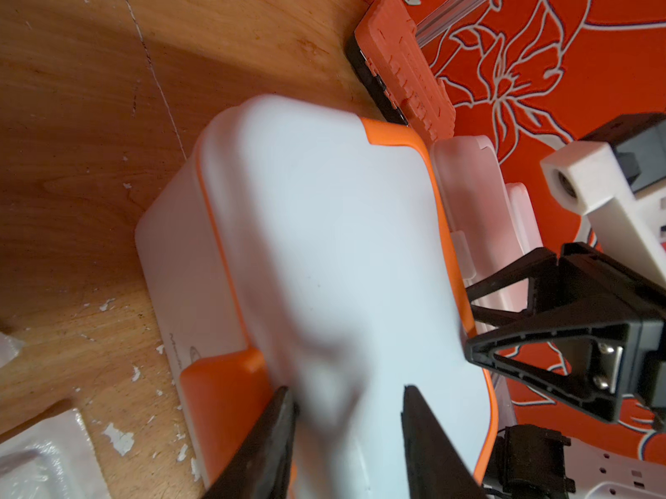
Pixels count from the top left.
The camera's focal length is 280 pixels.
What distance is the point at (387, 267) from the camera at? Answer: 5.0in
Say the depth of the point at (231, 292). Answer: 4.1in
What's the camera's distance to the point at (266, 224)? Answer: 3.7in
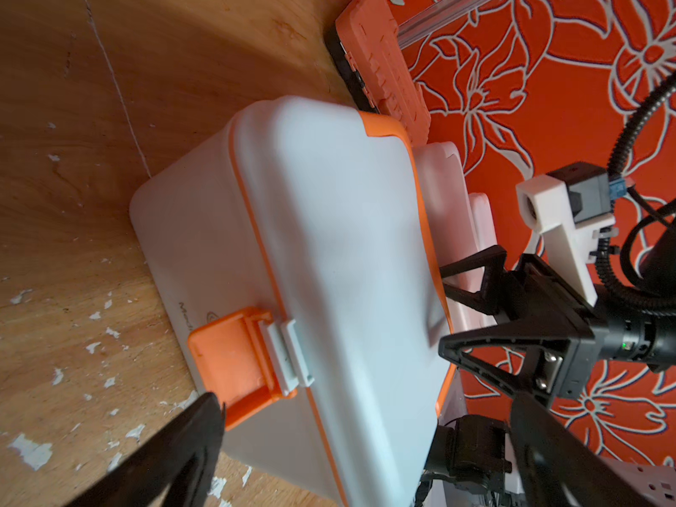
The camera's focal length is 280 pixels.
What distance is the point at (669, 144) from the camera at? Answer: 17.0in
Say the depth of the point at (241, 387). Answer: 5.6in
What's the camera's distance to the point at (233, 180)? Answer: 5.1in
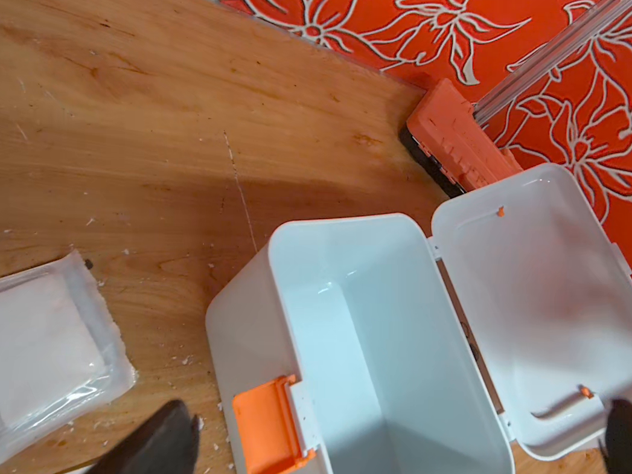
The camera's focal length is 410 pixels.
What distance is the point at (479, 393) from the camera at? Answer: 12.5in
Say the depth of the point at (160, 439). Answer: 3.7in
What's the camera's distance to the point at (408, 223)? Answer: 13.9in
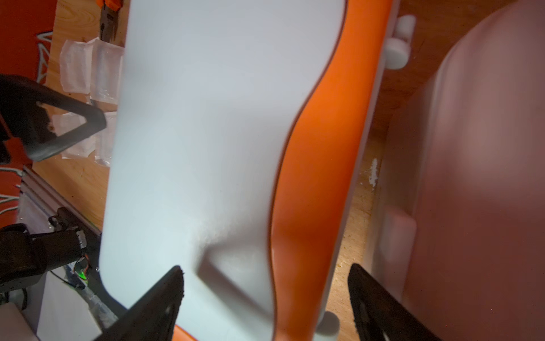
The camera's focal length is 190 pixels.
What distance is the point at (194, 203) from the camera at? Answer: 3.9in
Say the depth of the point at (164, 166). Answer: 4.1in
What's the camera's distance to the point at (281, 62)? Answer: 3.0in
